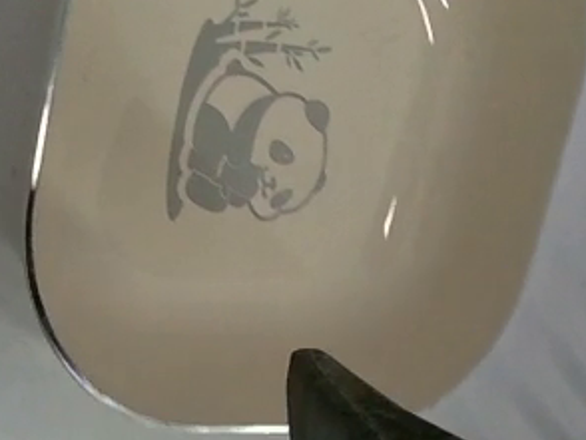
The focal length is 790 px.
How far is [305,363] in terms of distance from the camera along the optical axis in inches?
5.26

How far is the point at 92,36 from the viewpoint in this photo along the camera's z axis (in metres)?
0.18

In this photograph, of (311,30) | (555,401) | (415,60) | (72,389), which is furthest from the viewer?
(555,401)

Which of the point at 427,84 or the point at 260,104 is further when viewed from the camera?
the point at 427,84

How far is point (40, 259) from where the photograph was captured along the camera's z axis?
7.18 inches

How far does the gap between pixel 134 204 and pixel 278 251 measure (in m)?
0.05

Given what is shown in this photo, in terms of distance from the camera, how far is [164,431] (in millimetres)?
213

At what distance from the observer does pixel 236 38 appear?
203 millimetres

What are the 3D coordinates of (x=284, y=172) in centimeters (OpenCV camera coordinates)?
(-0.3, -1.3, 21.9)

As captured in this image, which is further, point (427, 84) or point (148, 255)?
point (427, 84)

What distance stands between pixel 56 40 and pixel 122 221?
0.05m

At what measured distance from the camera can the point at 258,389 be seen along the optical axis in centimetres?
21.8

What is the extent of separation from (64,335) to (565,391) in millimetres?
204

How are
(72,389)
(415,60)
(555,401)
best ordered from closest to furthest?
1. (72,389)
2. (415,60)
3. (555,401)

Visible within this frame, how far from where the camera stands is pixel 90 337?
195 mm

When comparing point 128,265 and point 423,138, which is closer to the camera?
point 128,265

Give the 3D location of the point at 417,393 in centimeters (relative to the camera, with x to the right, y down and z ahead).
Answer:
(3.4, 4.8, 22.5)

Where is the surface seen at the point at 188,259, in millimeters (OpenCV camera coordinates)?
(-28, 11, 207)

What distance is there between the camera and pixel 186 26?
194 mm

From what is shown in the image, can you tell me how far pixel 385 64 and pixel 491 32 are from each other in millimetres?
37

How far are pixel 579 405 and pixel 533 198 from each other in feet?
0.40

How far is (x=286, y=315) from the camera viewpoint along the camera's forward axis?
22.9 centimetres

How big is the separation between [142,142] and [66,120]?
0.068ft
